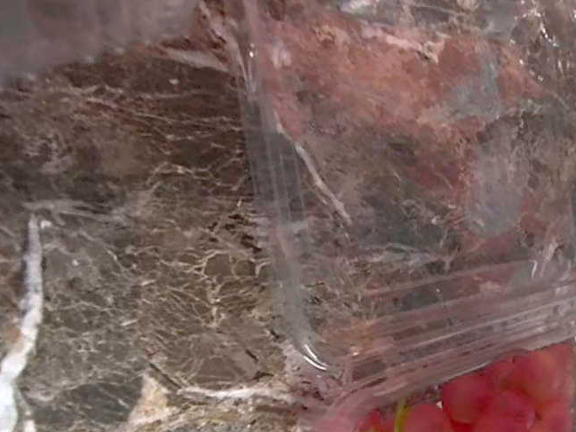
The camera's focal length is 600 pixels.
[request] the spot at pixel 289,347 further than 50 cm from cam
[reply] nope
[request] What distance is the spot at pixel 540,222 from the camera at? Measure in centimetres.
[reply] About 30.4 cm.
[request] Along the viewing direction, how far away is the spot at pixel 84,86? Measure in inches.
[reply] Close to 8.4 in.
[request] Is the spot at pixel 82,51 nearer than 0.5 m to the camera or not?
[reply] yep
